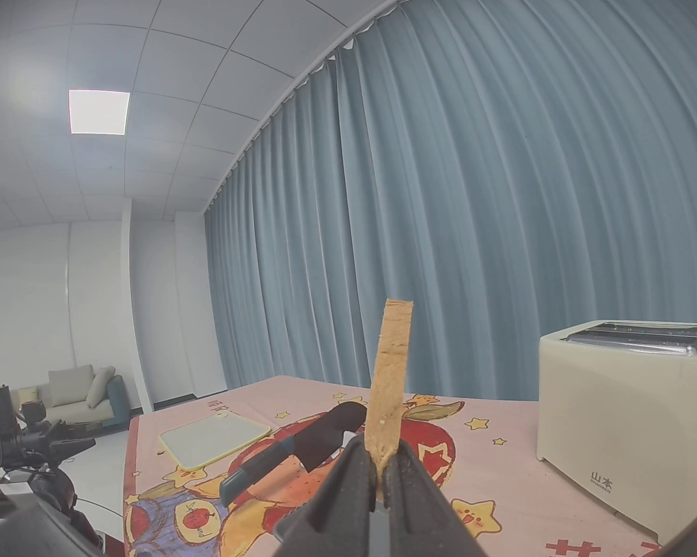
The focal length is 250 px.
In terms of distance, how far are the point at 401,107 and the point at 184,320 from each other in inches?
148.86

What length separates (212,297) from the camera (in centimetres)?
353.0

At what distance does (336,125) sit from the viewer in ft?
4.79

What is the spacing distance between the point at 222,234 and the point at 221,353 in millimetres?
1702

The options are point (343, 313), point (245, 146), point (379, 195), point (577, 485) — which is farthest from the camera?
point (245, 146)

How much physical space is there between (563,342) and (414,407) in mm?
348

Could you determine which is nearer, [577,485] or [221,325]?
[577,485]

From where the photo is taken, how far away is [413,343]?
1.08 m

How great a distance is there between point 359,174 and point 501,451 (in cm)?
133.7

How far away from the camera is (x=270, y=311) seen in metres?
2.11

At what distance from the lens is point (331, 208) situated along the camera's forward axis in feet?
4.81

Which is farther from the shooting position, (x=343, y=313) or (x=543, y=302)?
(x=343, y=313)

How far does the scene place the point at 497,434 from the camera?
28.1 centimetres

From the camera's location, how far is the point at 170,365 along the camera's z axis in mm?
3125

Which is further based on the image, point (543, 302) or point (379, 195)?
point (379, 195)

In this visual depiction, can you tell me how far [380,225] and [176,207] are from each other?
142.32 inches

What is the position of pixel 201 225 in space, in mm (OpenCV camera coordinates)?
(-2381, -895, 3750)

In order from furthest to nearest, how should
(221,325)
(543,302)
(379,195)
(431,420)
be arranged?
1. (221,325)
2. (379,195)
3. (543,302)
4. (431,420)

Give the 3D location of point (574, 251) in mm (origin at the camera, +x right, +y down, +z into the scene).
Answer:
(745, -117, 622)

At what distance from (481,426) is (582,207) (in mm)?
798

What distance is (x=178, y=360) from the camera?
3225mm

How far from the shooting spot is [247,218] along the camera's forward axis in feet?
8.05

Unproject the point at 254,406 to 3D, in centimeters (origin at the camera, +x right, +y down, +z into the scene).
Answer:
(-27.0, 34.7, 61.4)
